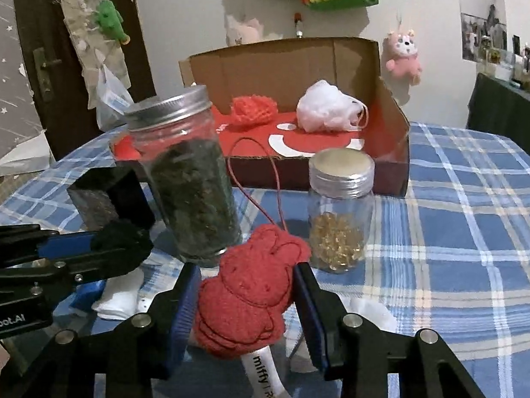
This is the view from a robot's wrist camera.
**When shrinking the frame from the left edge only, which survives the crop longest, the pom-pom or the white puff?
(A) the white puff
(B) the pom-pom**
A

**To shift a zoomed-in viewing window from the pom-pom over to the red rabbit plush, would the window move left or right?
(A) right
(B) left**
A

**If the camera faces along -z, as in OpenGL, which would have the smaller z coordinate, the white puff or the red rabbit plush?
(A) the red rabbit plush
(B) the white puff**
B

